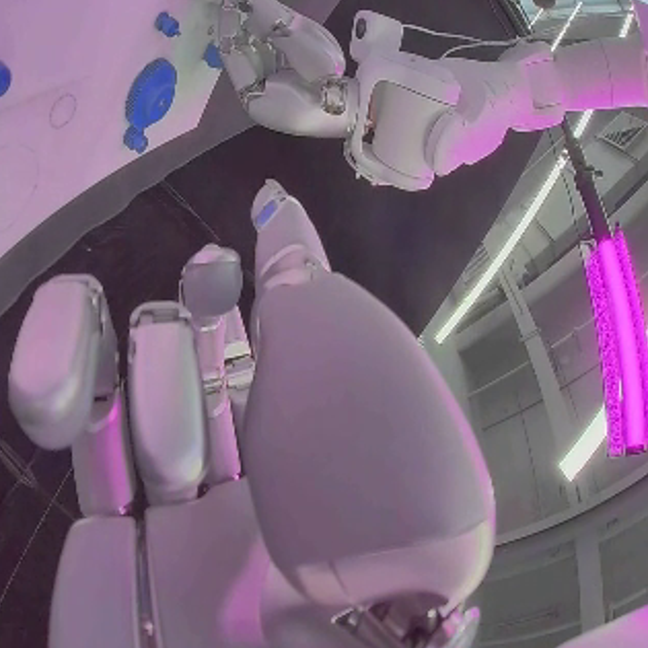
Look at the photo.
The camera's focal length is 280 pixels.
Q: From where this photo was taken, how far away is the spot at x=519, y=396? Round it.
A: 246 cm
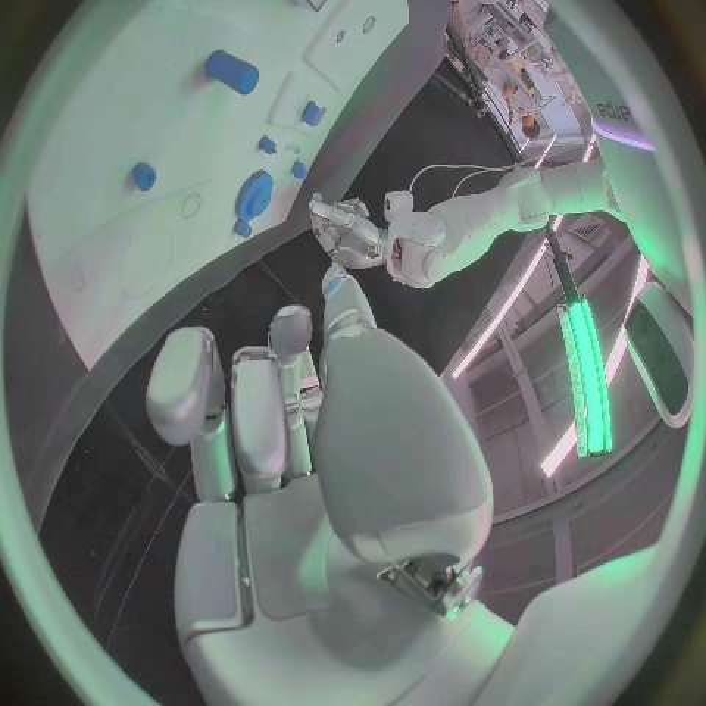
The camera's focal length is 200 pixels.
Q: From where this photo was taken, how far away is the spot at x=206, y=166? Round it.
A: 12 cm
